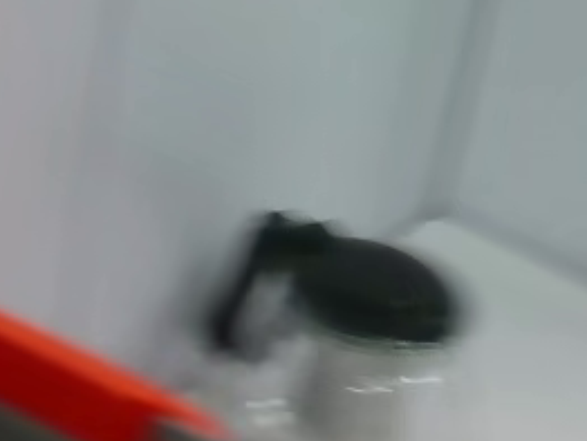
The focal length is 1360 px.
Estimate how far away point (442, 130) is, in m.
0.915
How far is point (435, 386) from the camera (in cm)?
63.1
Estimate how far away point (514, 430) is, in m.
0.719
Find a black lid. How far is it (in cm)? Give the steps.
Pixel: (361, 287)
Edge pixels: (297, 279), (457, 302)
Apparent size = sqrt((457 - 297)**2 + (302 - 279)**2) = 162 px
Real size ~ 7.4 cm
Depth = focal length * real size / apparent size = 1360 * 7.4 / 162 = 62.1 cm
